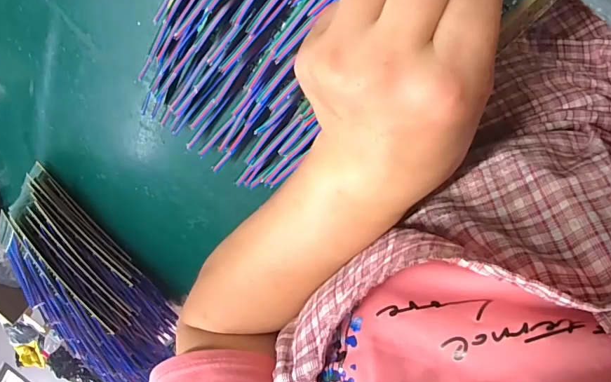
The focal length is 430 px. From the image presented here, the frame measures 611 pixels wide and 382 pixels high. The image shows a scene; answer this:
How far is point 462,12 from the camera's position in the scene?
130 mm

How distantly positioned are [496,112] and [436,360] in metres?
0.180

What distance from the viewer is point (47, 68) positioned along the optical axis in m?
0.363

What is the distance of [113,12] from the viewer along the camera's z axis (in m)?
0.279

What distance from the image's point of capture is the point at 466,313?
191mm

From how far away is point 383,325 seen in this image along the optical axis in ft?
0.691

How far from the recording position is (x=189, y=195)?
401 mm

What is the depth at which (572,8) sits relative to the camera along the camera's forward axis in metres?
0.281

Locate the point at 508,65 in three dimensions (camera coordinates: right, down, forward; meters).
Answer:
(0.152, -0.093, 0.287)

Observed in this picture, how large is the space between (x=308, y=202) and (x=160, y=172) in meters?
0.217

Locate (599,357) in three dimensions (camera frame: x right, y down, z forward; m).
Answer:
(0.121, 0.078, 0.144)

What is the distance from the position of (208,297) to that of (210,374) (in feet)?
0.185

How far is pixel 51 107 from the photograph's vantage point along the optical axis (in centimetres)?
41.0

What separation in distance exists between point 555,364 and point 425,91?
0.432 feet

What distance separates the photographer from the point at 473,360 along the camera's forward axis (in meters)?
0.177

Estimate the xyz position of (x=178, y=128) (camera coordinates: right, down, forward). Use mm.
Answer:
(-100, -46, 324)
